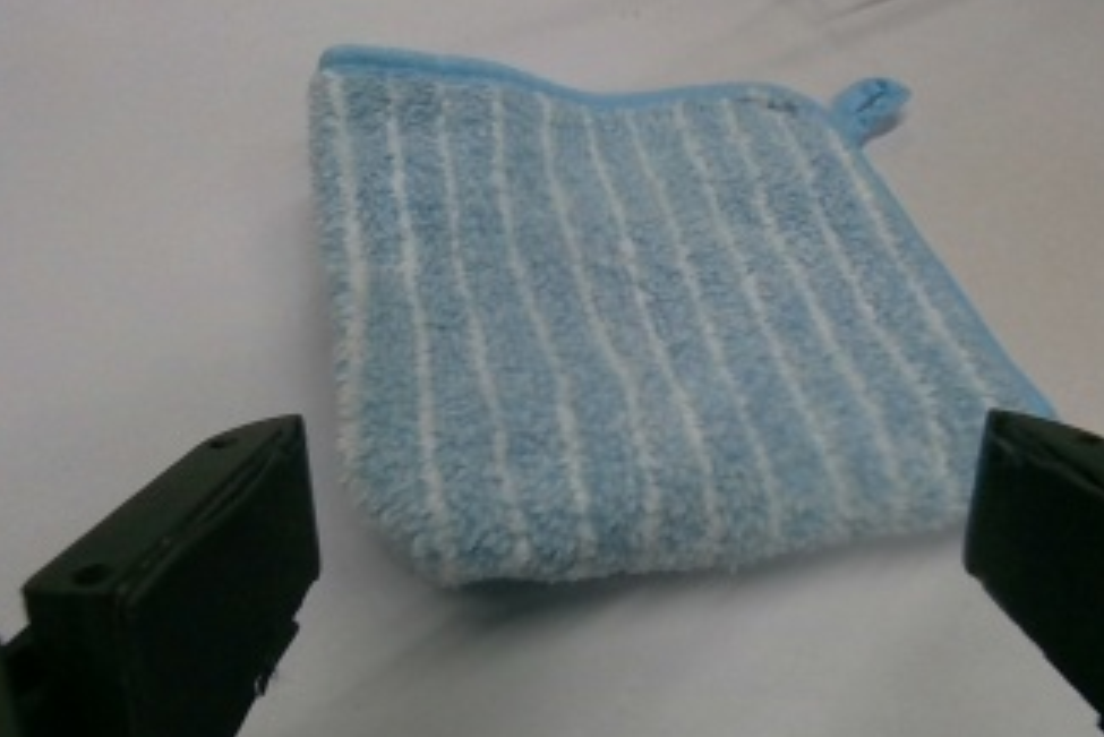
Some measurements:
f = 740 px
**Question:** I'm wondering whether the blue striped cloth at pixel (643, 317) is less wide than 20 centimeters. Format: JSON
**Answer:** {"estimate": true}

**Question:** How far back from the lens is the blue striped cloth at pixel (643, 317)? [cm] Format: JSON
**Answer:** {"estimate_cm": 16.5}

